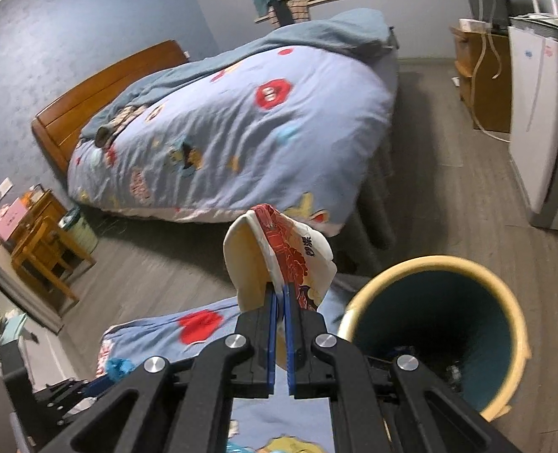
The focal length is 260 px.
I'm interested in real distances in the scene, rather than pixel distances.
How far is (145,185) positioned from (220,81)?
46.7 centimetres

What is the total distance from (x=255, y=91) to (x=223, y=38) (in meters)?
3.207

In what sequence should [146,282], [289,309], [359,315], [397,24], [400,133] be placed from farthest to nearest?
[397,24], [400,133], [146,282], [359,315], [289,309]

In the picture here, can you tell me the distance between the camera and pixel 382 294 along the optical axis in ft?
1.111

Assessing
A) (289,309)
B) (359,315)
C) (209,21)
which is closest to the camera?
(289,309)

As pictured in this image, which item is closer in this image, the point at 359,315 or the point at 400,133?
the point at 359,315

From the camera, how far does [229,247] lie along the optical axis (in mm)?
111

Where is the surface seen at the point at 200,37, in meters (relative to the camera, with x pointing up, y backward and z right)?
(2.387, -2.507, -0.991)

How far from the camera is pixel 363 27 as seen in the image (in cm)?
45.1

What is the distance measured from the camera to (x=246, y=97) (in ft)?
1.561

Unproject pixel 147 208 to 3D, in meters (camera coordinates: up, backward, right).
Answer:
(0.072, -0.895, -0.504)

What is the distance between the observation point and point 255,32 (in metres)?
2.485

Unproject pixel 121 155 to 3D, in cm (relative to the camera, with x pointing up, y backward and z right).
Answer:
(28.6, -86.8, -63.2)

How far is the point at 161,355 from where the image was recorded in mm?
396

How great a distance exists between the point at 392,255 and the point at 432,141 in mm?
682

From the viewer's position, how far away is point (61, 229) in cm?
106.7

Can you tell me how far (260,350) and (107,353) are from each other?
0.568m

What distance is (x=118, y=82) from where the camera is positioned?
5.639 feet

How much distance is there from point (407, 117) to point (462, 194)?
2.256 ft

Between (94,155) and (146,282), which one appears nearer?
(146,282)

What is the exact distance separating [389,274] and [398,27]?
2.808 m

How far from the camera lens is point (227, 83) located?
542mm

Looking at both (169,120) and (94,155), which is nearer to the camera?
(169,120)
